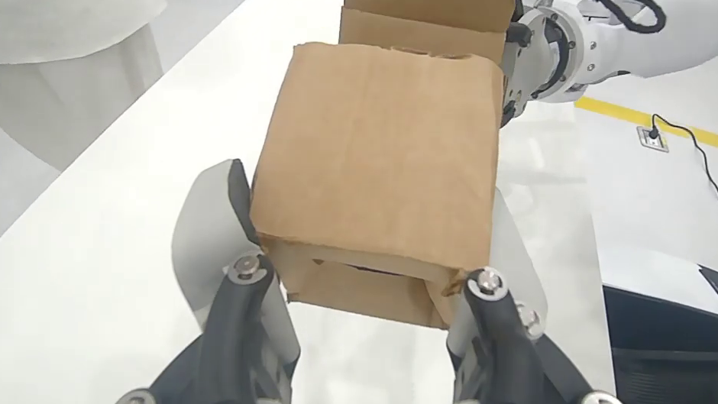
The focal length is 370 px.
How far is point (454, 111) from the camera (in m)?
0.117
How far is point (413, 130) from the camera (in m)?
0.114
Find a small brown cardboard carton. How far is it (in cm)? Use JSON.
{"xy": [373, 182], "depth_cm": 10.6}
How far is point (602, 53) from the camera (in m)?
0.288
